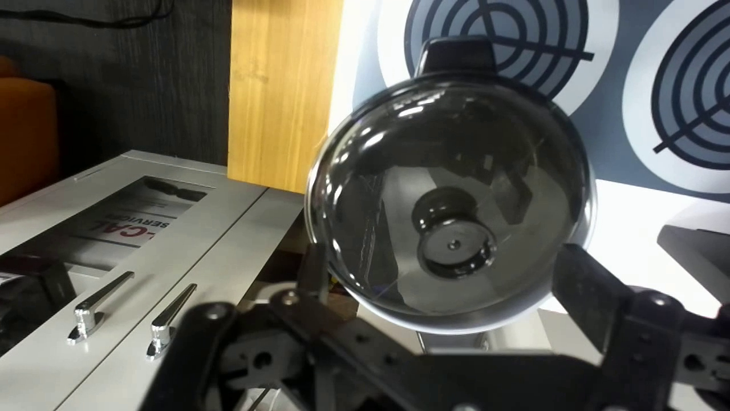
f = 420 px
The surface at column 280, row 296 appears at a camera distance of 0.115 m.
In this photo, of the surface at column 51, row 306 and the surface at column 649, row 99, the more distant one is the surface at column 51, row 306.
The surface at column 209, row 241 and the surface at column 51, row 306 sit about 0.273 m from each other.
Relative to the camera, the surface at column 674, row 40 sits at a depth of 0.202 m.
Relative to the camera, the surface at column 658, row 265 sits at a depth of 0.252 m.
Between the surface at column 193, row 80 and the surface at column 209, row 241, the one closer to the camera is the surface at column 209, row 241.
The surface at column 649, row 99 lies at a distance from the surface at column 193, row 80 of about 1.077 m.
